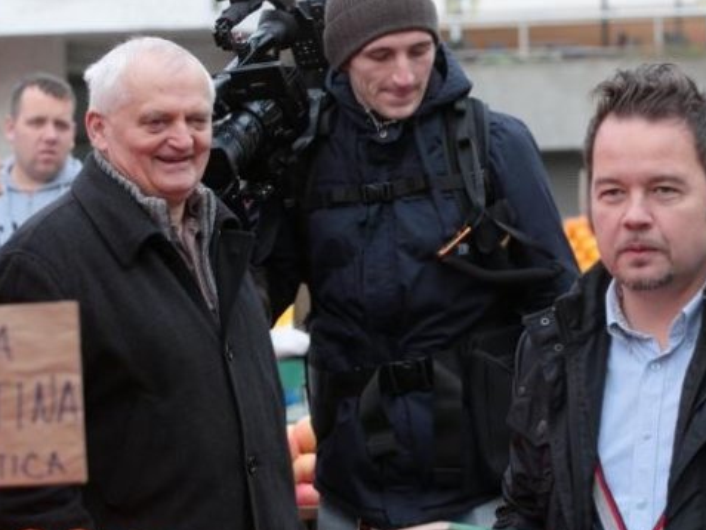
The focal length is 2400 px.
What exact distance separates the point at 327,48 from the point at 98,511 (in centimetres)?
129

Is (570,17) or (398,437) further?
(570,17)

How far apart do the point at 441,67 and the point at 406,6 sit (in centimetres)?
23

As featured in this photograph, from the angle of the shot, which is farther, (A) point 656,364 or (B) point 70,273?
(B) point 70,273

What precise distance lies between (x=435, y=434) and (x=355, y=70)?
0.86 meters

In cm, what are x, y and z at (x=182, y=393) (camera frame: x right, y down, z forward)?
(-34, 26, 486)

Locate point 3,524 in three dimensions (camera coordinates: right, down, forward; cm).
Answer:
(-71, 53, 488)

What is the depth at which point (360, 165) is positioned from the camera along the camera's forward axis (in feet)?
18.4

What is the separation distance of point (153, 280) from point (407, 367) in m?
0.85

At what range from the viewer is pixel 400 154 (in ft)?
18.3

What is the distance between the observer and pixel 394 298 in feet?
18.2

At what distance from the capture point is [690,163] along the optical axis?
3.79m

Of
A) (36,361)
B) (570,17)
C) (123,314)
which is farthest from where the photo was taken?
(570,17)

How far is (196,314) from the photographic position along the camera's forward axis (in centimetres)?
492

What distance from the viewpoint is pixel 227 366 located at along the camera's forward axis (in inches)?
195

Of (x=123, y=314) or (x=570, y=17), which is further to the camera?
(x=570, y=17)

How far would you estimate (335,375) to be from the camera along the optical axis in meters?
5.66

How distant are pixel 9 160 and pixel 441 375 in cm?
415

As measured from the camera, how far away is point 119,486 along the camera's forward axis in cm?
487

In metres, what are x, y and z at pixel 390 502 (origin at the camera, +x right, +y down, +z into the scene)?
(0.09, 0.55, 5.58)

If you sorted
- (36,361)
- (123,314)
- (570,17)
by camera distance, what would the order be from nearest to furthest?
1. (36,361)
2. (123,314)
3. (570,17)

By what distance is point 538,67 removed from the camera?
100.0ft

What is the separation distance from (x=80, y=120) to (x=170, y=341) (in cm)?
1458
